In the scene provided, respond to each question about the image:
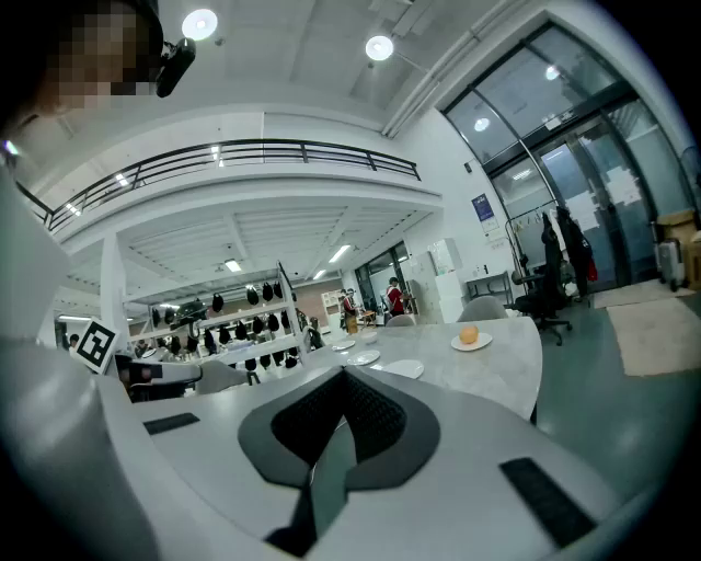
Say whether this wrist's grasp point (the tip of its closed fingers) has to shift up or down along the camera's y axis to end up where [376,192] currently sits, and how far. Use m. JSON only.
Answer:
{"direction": "up", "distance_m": 1.492}

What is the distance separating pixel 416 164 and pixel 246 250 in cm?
441.7

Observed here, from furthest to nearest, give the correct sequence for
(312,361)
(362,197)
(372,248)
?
(372,248) > (362,197) > (312,361)

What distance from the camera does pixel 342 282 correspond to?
5.71 metres

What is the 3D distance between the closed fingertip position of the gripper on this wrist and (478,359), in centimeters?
53.1

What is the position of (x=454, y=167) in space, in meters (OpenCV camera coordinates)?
(2.194, -2.410, 2.581)

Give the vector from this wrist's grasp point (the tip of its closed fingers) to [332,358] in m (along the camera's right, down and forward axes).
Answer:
(-0.067, 0.351, 0.761)

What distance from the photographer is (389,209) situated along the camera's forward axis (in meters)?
3.33

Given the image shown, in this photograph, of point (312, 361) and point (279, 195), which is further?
point (279, 195)

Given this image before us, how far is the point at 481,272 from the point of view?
2604mm

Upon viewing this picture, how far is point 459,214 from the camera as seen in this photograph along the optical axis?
2.80 metres

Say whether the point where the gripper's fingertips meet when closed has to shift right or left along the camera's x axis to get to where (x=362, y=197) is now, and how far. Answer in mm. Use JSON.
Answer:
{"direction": "right", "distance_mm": 238}

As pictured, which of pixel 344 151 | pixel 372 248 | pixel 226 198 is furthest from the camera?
pixel 372 248

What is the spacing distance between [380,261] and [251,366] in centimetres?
466.6

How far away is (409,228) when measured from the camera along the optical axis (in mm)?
4050

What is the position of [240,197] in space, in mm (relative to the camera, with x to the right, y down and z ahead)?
(-1168, -975, 1525)

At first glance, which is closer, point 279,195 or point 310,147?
point 279,195

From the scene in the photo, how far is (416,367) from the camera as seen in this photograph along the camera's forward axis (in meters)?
0.50

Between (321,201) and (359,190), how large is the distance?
2.006ft

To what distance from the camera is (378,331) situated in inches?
47.08

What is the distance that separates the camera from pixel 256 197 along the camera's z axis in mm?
1605

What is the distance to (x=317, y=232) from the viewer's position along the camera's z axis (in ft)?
11.55

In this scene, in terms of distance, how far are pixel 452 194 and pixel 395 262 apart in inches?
102.27

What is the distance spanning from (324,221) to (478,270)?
313.9 cm

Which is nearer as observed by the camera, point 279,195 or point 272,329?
point 279,195

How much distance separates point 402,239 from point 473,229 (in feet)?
6.55

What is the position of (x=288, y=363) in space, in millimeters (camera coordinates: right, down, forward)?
(-727, 986, 1931)
